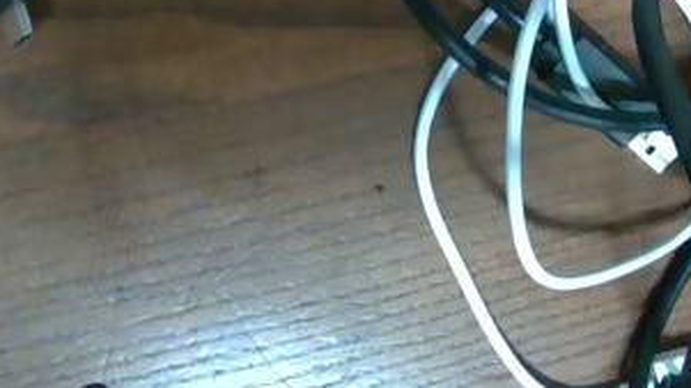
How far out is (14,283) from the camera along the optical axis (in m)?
0.16

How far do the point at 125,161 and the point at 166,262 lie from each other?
0.076ft

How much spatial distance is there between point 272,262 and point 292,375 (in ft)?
0.09

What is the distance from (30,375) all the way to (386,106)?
0.09 metres

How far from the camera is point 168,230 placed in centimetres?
16.1

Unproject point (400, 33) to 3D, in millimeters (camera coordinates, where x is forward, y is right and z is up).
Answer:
(165, 12, 36)

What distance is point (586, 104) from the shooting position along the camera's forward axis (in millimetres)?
165

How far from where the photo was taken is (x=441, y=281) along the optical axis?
6.78 inches

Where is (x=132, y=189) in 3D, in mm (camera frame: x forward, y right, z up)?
(159, -45, 1)

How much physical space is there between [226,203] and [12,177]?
43 millimetres

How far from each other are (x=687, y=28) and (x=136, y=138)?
13.1 centimetres

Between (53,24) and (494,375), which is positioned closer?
(53,24)

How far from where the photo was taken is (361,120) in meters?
0.17

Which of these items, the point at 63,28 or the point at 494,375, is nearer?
the point at 63,28

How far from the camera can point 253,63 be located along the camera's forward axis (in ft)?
0.53

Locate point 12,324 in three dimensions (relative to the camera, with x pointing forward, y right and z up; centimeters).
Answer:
(15.8, -6.8, -2.7)

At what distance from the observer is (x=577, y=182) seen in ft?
0.57

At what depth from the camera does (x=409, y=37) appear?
16.5 cm

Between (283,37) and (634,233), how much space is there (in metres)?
0.10

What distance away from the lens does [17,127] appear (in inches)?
6.07
